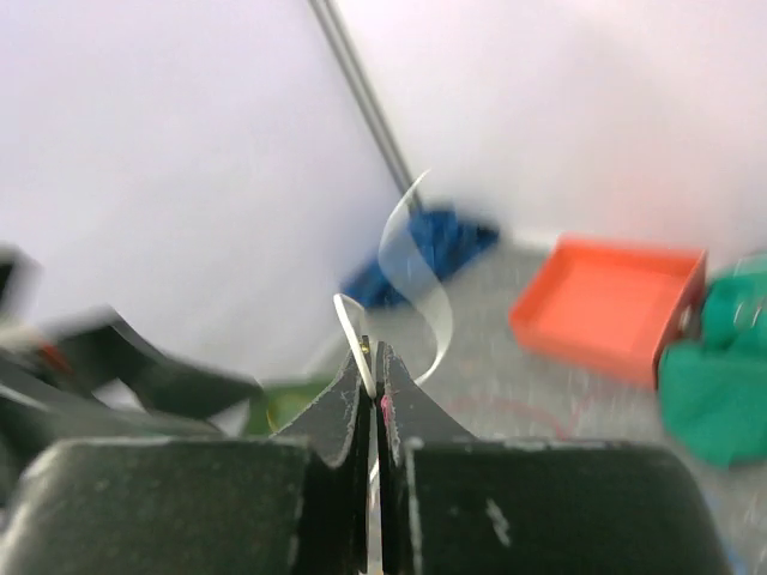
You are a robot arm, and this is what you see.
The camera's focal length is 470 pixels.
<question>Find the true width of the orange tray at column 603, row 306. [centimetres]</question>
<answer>20.4</answer>
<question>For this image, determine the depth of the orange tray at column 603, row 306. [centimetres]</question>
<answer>67.4</answer>
